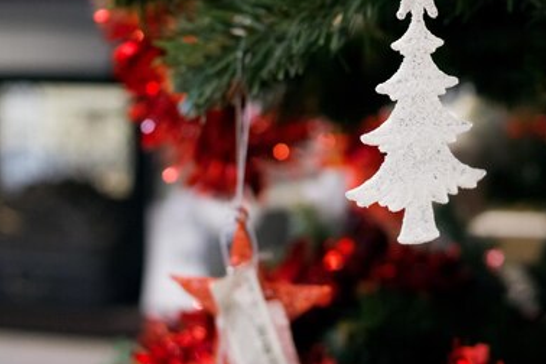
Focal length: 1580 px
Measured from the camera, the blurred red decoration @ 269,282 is 0.77 m away.
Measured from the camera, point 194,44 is 0.72 m away.
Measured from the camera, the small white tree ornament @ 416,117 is 0.61 m away.
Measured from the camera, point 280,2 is 0.70 m away.
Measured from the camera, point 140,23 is 0.79 m away.
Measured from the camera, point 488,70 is 0.91 m away.
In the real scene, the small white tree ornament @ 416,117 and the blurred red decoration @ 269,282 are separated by 0.19 m, point to point.
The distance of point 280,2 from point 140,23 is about 0.11 m.
